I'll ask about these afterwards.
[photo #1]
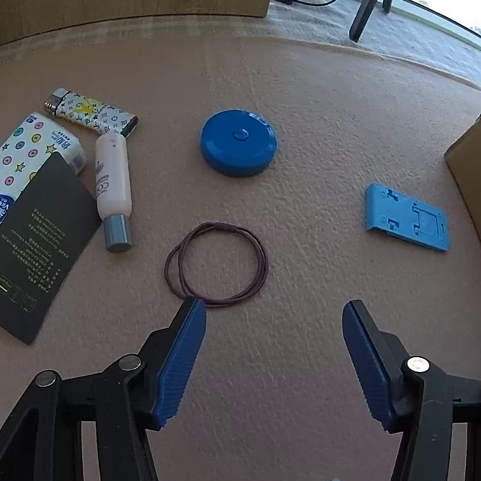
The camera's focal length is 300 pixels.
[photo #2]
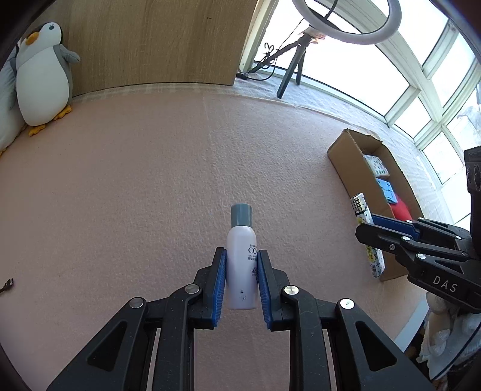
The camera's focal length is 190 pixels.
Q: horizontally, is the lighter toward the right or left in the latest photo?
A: Right
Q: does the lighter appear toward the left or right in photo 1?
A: Left
